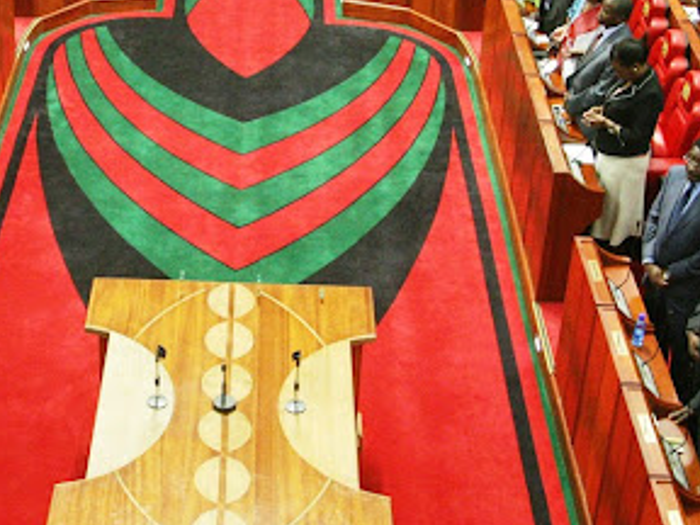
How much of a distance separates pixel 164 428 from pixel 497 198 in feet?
9.74

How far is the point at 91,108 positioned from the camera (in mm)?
7561

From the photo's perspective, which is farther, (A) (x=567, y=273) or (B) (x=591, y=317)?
(A) (x=567, y=273)

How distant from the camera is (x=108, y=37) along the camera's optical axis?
825 cm

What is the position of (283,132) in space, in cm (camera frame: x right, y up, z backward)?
(-35, 69, -743)

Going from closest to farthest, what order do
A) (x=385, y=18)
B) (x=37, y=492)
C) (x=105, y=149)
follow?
(x=37, y=492)
(x=105, y=149)
(x=385, y=18)

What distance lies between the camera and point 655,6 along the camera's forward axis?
706 centimetres

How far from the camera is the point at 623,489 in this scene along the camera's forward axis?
471cm

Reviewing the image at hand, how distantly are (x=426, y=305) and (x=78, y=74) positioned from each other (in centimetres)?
275

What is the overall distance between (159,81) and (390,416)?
2.98 metres

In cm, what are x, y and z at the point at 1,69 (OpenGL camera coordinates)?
(-187, 104, -741)

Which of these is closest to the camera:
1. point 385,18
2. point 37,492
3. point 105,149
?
point 37,492

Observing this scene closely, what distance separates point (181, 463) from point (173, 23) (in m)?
4.60

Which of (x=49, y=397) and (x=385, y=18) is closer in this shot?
(x=49, y=397)

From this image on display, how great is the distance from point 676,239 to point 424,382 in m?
1.17

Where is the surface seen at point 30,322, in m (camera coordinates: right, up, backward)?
(-1.36, -0.26, -5.96)

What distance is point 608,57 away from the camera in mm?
6085

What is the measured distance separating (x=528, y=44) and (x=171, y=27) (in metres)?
2.46

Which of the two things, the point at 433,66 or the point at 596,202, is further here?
the point at 433,66

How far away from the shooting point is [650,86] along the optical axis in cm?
572

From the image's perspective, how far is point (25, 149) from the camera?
282 inches

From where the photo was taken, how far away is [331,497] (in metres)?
4.34

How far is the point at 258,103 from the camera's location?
25.1ft
